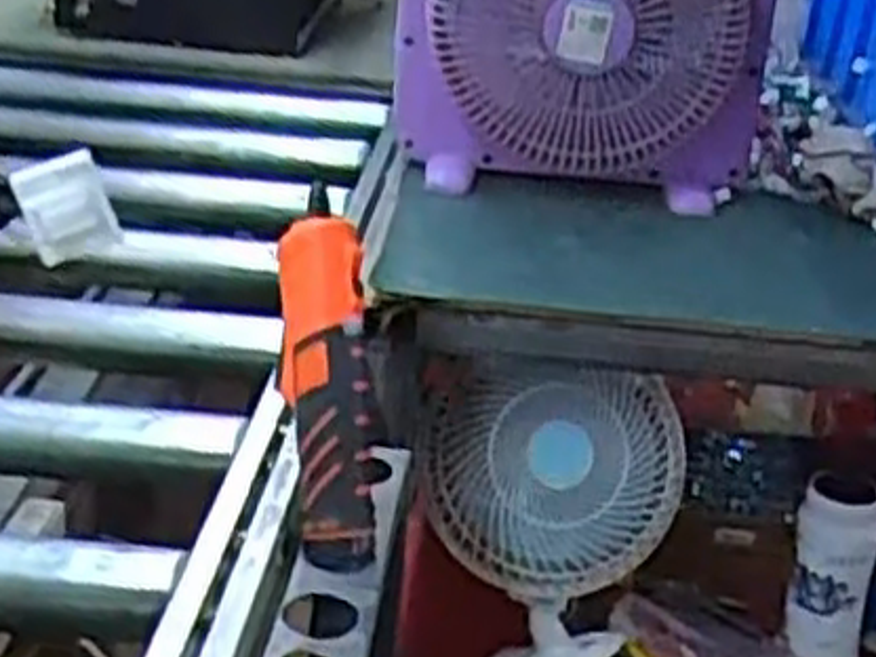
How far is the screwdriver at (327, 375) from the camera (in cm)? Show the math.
Opposite edges: (312, 184), (348, 571)
Physical size parallel to the image plane ~ 21.9 cm
Size in pixels = sqrt((348 - 312)**2 + (571 - 184)**2) = 389 px
Focal length ~ 1410 px
Distance = focal length * physical size / size in pixels = 1410 * 21.9 / 389 = 79.4 cm
